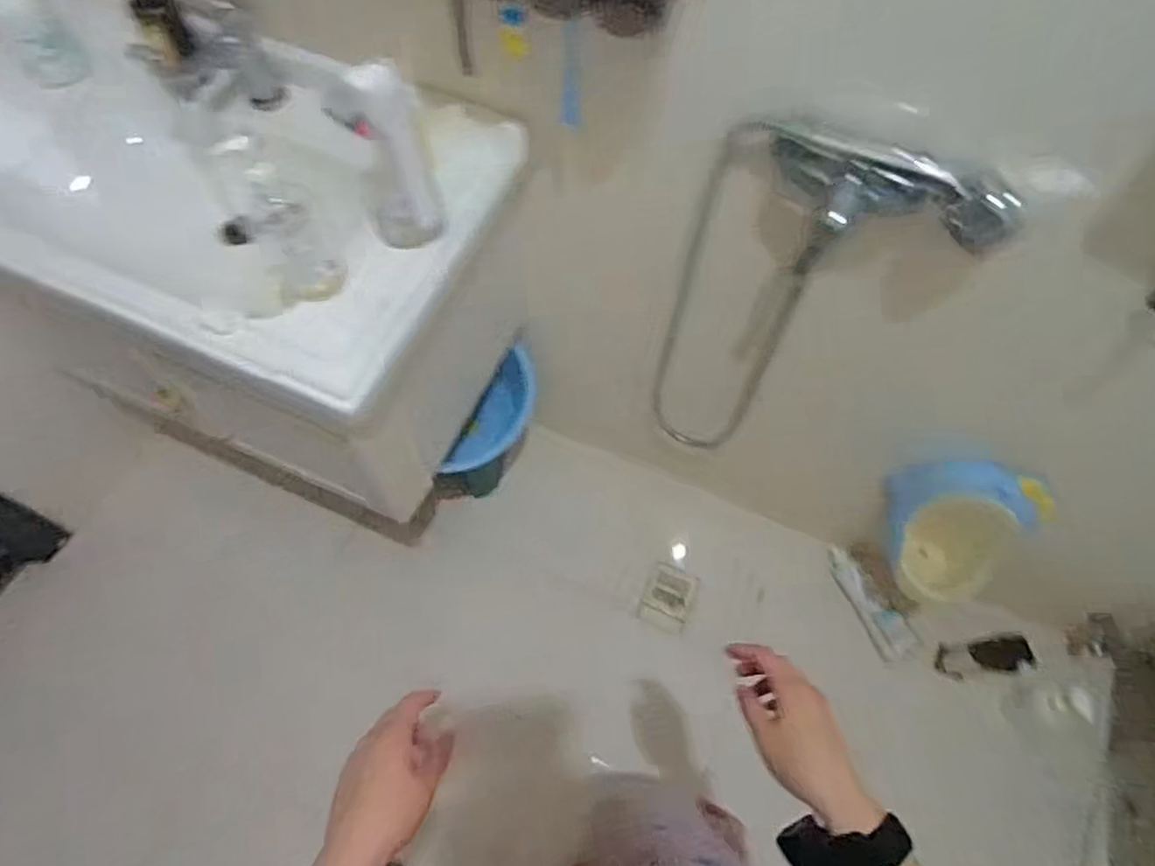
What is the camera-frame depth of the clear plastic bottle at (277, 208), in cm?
78.6
